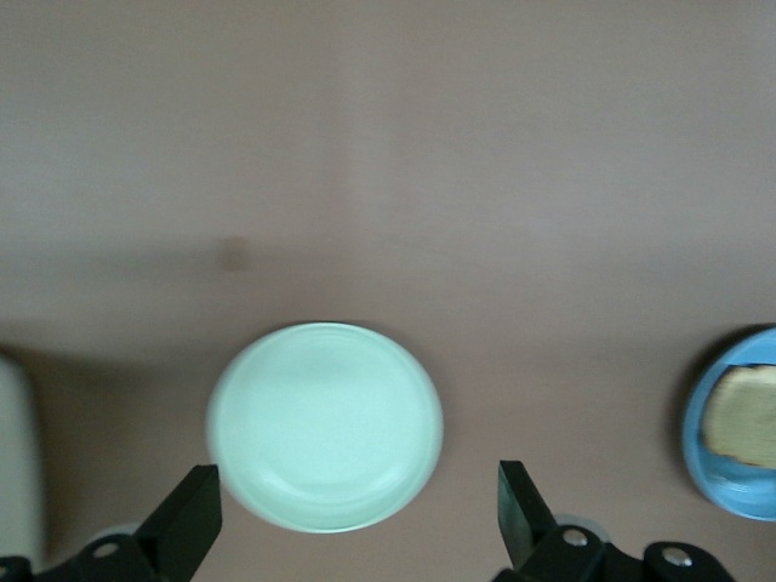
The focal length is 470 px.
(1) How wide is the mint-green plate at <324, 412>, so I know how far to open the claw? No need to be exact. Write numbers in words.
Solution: Twenty-one centimetres
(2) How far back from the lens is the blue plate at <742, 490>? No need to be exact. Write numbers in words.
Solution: Forty-seven centimetres
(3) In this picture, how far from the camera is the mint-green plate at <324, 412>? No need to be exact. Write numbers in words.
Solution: Forty-three centimetres
